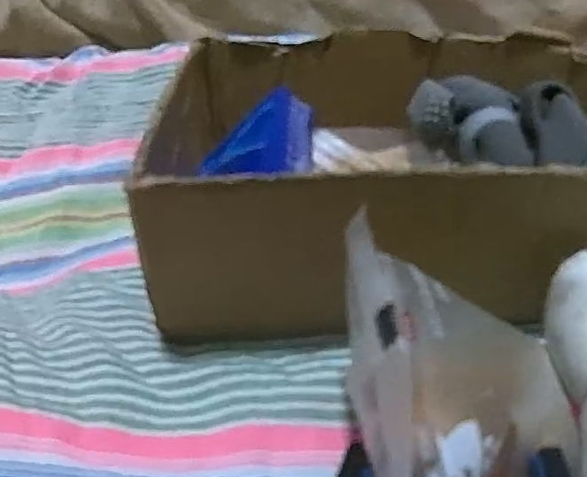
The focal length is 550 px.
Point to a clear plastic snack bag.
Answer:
[437,377]

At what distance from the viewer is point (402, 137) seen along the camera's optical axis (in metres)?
0.214

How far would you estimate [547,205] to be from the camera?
141 millimetres

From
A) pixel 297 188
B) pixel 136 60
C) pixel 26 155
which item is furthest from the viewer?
pixel 136 60

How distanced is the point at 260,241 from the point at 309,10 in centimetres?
27.4

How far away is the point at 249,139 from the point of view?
0.200m

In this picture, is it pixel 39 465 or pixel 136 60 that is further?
pixel 136 60

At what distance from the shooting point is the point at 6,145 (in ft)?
0.959

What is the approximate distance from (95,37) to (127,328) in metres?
0.297

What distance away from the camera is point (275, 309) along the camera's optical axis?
0.171 meters

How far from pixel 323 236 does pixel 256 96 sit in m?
0.121

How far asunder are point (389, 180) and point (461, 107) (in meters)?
0.082

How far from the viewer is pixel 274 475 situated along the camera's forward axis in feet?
0.468

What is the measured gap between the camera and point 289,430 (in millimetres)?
154

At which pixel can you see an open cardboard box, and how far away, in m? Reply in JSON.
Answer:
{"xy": [455, 262], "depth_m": 0.157}

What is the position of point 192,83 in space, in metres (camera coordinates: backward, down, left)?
(-0.221, -0.065, 0.045)

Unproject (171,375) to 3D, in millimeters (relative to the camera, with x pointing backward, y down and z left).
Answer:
(-172, 43, 42)

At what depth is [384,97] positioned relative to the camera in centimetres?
24.9

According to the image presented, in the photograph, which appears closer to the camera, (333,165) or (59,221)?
(333,165)
